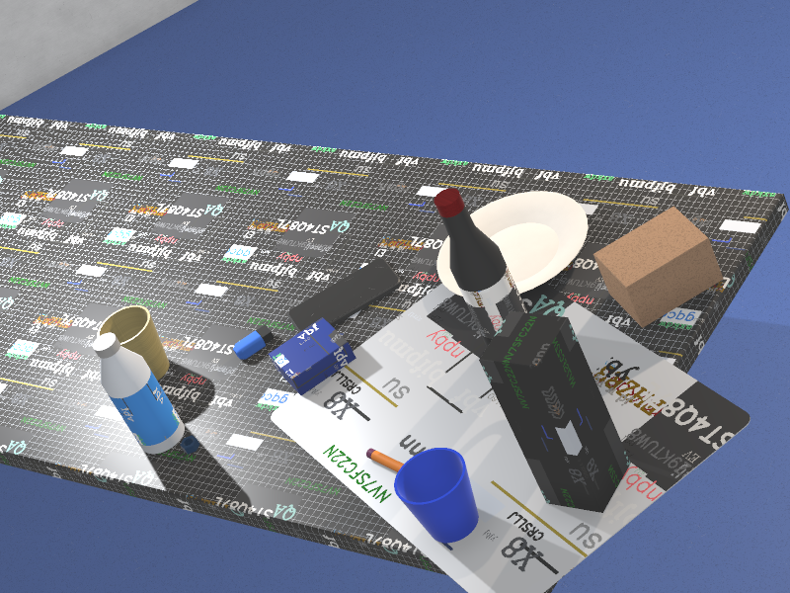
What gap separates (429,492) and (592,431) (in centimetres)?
21.2

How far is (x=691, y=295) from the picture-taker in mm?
2425

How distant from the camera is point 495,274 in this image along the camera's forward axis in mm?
2383

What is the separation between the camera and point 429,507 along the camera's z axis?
2228 mm

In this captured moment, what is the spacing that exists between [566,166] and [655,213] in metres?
1.36

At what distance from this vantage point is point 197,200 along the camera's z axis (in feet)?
9.70

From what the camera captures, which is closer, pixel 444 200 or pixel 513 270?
pixel 444 200

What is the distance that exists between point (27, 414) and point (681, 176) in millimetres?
1479

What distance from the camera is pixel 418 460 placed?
7.496ft

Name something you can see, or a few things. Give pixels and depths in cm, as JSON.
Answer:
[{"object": "nut", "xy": [190, 444], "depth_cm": 256.4}]

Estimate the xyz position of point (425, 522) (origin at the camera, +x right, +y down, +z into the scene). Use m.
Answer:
(0.032, 0.240, 2.257)

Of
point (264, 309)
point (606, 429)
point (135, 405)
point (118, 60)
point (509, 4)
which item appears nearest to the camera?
point (606, 429)

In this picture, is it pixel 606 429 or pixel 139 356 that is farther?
pixel 139 356

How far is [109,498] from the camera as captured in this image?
12.122ft

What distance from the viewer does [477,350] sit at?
2.50m

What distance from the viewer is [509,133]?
4.06m

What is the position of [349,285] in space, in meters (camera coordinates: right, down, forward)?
(-0.058, -0.014, 2.670)

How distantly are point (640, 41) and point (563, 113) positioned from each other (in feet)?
0.76
